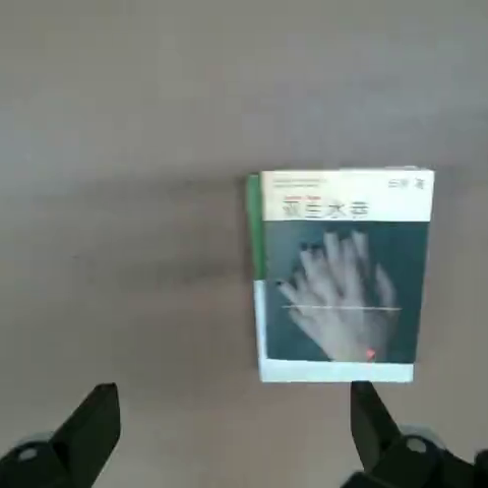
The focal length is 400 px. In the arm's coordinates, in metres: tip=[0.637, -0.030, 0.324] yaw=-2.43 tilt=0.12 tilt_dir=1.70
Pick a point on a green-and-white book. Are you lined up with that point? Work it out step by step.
Green-and-white book: pixel (257, 244)
Spot straight below the gripper: (269, 243)
Error right in the image ≈ -0.013 m
Error up in the image ≈ -0.005 m
Image right, in the arm's axes = (cos(yaw), sin(yaw)) = (cos(-2.43), sin(-2.43)) = (-0.757, -0.653)
Image up, in the arm's axes = (-sin(yaw), cos(yaw)) = (0.653, -0.757)
Move = error right · image right + error up · image up = -0.013 · (-0.757, -0.653) + (-0.005) · (0.653, -0.757) = (0.007, 0.012) m
New position = tip + move = (0.637, -0.030) + (0.007, 0.012) = (0.644, -0.018) m
Length of the move = √(0.007² + 0.012²) = 0.014 m
Lined up (within 0.02 m)? 0.014 < 0.02, so yes
